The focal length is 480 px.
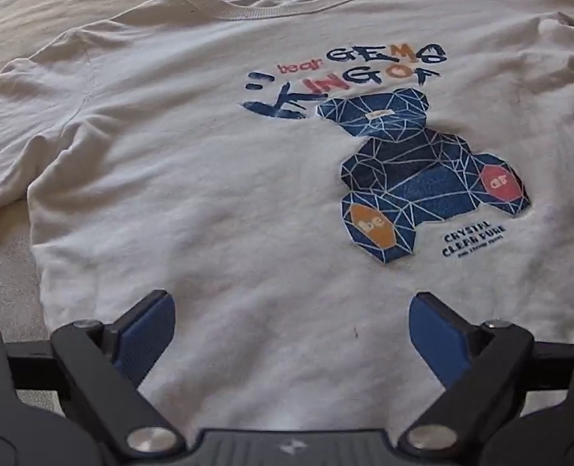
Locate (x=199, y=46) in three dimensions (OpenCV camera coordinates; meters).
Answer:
(-0.062, -0.131, 0.316)

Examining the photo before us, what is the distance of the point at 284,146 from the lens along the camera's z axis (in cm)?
25.4

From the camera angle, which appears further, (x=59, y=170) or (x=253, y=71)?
(x=253, y=71)

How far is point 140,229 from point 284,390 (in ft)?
0.34

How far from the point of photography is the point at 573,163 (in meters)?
0.24

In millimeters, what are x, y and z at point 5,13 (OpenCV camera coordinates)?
(-291, -218, 388)

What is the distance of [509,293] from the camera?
191 millimetres

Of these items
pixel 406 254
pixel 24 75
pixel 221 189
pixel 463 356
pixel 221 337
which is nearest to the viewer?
pixel 463 356

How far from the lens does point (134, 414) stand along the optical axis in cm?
6.5

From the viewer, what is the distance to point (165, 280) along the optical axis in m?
0.20

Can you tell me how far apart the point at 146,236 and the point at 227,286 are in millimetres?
48

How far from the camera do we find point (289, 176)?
24.0 cm

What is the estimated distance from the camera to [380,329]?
187 millimetres

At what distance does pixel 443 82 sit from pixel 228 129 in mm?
141

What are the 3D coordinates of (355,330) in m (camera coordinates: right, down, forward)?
(0.027, 0.039, 0.187)

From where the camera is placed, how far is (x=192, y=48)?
0.32m

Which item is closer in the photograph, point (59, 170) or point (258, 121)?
point (59, 170)

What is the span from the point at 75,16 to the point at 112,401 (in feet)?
1.34

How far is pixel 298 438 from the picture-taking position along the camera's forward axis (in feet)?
0.20

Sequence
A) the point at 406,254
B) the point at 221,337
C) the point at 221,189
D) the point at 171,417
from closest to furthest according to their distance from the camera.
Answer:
the point at 171,417, the point at 221,337, the point at 406,254, the point at 221,189

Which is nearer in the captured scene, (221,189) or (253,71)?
(221,189)

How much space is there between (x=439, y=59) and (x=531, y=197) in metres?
0.13

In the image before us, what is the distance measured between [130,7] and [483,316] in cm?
37.3
